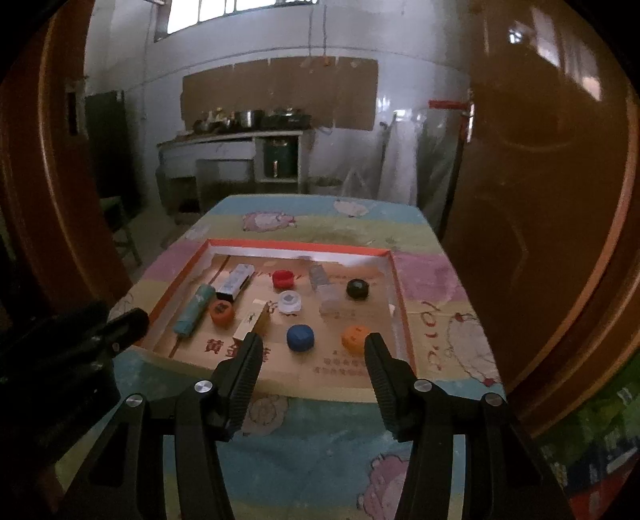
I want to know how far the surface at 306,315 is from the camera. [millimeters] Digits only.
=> 296
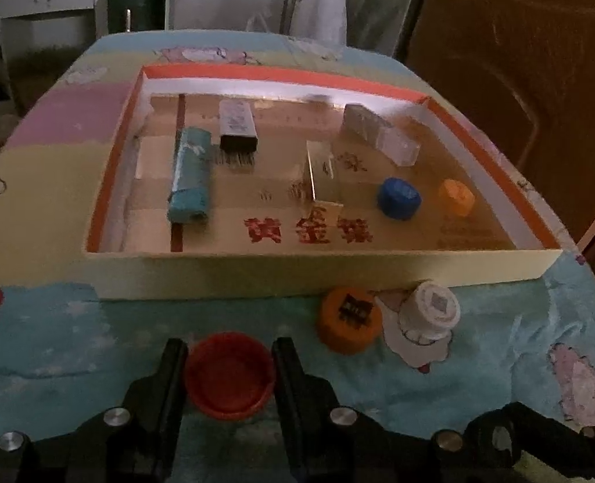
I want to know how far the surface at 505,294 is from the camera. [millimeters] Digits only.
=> 209
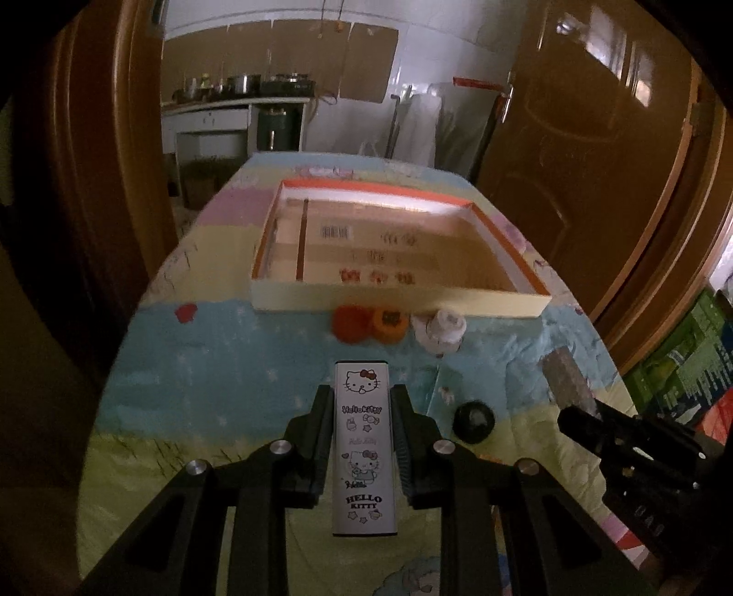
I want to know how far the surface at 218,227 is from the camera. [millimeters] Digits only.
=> 298
